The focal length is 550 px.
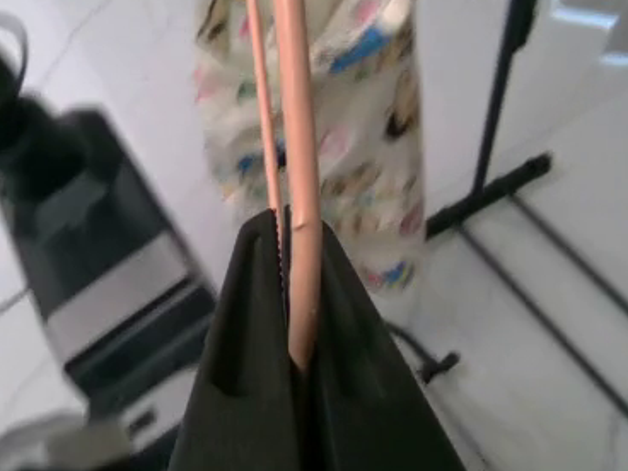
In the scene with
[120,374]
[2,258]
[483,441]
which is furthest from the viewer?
[2,258]

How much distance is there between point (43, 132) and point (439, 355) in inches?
36.46

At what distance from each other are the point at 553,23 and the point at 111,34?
1391mm

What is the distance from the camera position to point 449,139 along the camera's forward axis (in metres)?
1.469

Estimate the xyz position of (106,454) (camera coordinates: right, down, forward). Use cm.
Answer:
(-15.7, 16.7, 40.2)

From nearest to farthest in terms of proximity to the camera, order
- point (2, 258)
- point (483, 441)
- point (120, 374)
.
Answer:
1. point (120, 374)
2. point (483, 441)
3. point (2, 258)

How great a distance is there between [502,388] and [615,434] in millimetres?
196

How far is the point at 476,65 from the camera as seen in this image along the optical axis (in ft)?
5.175

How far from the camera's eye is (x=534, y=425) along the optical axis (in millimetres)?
1104

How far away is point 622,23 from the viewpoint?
1.474 metres

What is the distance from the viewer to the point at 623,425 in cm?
108.5

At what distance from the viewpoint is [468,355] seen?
118.5 cm

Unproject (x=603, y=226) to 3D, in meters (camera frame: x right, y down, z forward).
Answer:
(0.621, -0.020, 1.302)

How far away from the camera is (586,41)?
61.89 inches

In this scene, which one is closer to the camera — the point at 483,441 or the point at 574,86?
the point at 483,441

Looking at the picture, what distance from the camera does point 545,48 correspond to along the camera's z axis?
1.578 m

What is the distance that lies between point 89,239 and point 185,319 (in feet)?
0.439

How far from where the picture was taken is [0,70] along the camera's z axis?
0.433 m

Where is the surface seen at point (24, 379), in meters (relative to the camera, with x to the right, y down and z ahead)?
(-0.684, 0.343, 1.230)

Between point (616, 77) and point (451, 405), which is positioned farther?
point (616, 77)

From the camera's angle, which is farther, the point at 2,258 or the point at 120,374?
the point at 2,258

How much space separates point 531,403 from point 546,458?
0.099 m

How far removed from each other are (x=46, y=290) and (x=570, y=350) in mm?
1021
